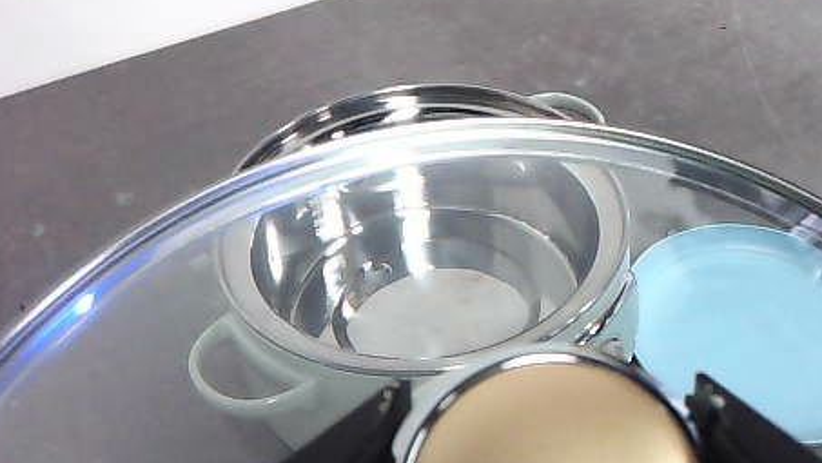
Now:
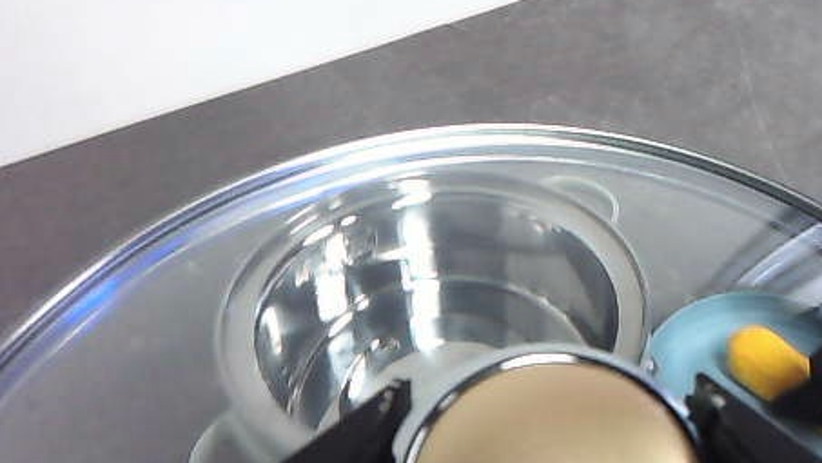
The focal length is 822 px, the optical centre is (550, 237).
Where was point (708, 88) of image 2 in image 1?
[698, 28]
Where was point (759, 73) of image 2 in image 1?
[749, 14]
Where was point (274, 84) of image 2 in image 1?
[268, 21]
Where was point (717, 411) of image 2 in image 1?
on the gripper
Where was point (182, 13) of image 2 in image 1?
out of view
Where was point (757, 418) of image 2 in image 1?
on the gripper
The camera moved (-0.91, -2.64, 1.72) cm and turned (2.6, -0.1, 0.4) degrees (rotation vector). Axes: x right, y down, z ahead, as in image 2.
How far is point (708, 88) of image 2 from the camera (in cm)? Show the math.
In image 1: (698, 28)
Lens distortion: small
Corrected for the turn = (698, 28) rotated by (-2.6, 0.1, -0.4) degrees = (697, 66)
Parallax in y = 66 - 88 = -22 px
Pixels from centre = 66 - 237 = -171 px
Depth = (focal length * move down - pixels from centre * move ahead) / parallax = (822 * (-2.64) - (-171) * 1.72) / (-22) = (-2170.08 - (-294.12)) / (-22) = -1875.96 / (-22) = 85.3 cm
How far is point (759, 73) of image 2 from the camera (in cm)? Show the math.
In image 1: (749, 14)
Lens distortion: small
Corrected for the turn = (749, 14) rotated by (-2.6, 0.1, -0.4) degrees = (747, 52)
Parallax in y = 52 - 73 = -21 px
Pixels from centre = 52 - 237 = -185 px
Depth = (focal length * move down - pixels from centre * move ahead) / parallax = (822 * (-2.64) - (-185) * 1.72) / (-21) = (-2170.08 - (-318.2)) / (-21) = -1851.88 / (-21) = 88.2 cm
